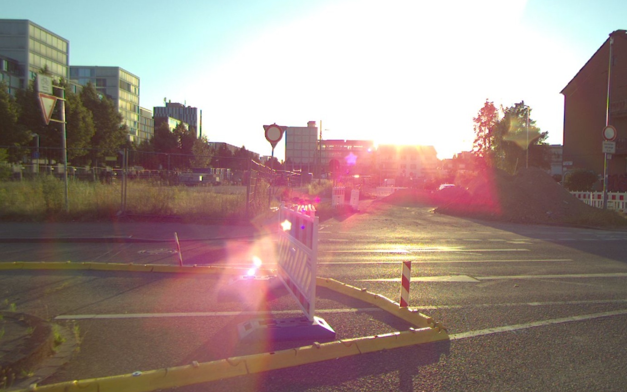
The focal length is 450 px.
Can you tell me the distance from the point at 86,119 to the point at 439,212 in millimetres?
49538

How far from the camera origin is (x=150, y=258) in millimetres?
7855

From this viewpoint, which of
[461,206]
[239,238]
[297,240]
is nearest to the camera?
[297,240]

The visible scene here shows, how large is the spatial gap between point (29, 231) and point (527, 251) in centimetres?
1103

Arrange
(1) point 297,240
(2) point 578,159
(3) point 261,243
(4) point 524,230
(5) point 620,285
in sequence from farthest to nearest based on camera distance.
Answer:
(2) point 578,159
(4) point 524,230
(3) point 261,243
(5) point 620,285
(1) point 297,240

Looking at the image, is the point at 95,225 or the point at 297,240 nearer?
the point at 297,240

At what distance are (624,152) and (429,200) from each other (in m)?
16.3

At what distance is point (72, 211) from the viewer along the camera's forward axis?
1284 centimetres

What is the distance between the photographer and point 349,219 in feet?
54.6

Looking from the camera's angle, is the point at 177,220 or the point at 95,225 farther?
the point at 177,220

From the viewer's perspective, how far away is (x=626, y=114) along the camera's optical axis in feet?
109

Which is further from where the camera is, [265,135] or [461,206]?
[461,206]

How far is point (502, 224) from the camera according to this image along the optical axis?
15966 millimetres

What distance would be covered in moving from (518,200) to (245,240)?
520 inches

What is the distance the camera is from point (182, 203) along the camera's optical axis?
14.5m

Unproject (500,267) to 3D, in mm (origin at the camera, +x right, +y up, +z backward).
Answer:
(3189, -1171, -7562)

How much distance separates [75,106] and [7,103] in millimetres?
10040

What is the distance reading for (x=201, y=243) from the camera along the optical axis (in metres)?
9.80

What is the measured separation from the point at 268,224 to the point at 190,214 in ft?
7.86

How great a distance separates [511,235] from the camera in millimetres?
12400

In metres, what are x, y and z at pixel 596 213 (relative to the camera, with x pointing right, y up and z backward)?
(10.94, -0.63, -16.96)

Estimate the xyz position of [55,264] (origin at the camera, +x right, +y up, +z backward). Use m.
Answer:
(-3.94, -1.01, -7.06)

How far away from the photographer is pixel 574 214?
669 inches
